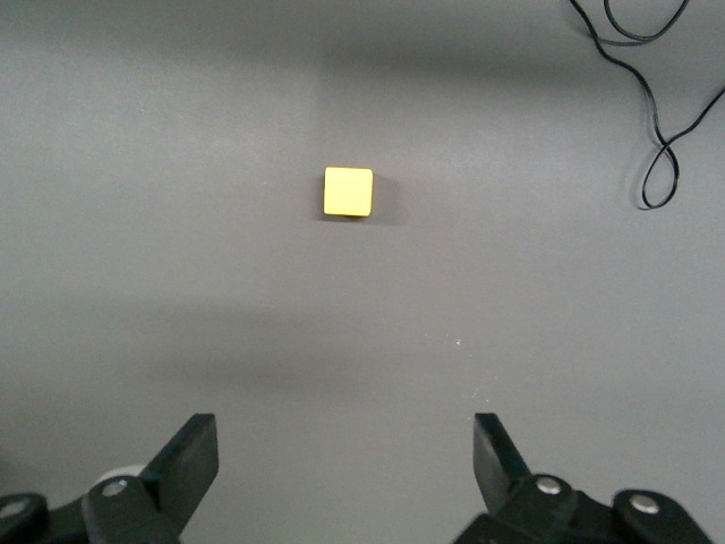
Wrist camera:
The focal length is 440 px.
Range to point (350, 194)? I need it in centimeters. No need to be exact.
48 centimeters

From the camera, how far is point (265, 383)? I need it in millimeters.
574 millimeters

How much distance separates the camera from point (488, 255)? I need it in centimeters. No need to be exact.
53 centimeters

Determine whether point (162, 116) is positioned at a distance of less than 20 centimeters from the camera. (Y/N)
N

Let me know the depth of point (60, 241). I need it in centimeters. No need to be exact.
55 centimeters

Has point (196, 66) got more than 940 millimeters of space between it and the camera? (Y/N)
N

